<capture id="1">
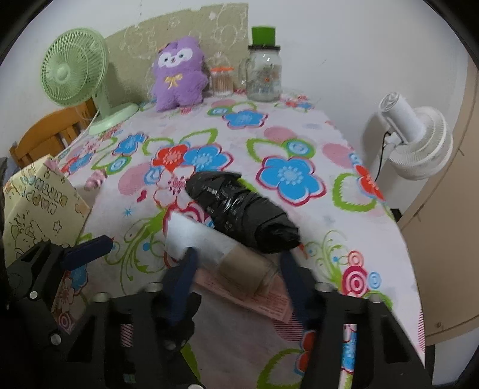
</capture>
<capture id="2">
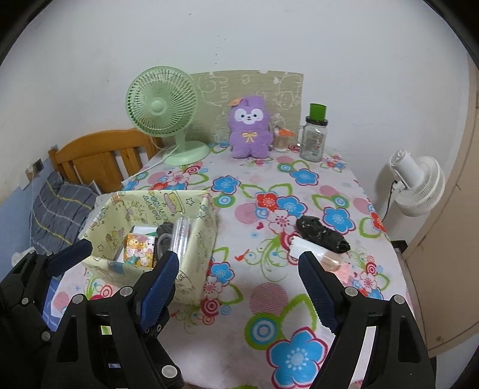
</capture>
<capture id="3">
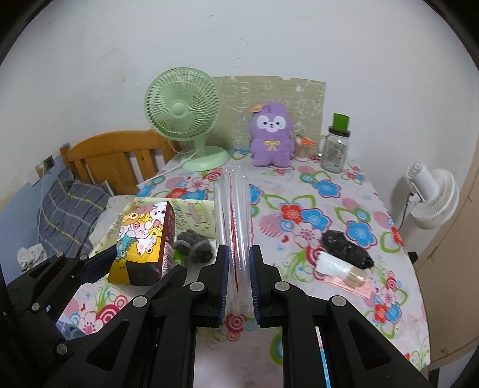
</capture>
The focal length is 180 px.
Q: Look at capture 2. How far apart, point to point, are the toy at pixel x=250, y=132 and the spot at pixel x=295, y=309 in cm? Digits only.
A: 49.5
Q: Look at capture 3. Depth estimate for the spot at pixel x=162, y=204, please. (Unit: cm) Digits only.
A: 14.8
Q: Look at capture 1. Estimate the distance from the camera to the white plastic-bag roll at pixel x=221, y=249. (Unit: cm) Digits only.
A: 12.5
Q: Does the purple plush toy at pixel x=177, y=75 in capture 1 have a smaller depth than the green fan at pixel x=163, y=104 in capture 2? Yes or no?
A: yes
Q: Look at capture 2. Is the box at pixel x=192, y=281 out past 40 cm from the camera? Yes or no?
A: no
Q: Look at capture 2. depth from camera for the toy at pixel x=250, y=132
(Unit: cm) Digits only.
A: 54.2
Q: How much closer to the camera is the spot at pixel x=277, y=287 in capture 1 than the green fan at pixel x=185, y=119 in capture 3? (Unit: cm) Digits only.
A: 30.8
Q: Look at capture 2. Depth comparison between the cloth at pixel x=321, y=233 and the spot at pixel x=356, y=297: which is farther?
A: cloth at pixel x=321, y=233
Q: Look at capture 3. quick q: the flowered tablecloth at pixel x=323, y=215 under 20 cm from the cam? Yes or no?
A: no
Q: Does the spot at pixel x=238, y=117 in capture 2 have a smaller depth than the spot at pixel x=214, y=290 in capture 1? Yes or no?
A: no
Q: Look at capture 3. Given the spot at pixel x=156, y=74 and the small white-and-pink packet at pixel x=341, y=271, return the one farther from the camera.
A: spot at pixel x=156, y=74
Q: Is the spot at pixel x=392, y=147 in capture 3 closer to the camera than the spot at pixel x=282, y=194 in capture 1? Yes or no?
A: no
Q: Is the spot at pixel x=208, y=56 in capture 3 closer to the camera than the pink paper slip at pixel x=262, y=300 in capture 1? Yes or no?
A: no
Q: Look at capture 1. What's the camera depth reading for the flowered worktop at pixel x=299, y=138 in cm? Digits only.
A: 26.6
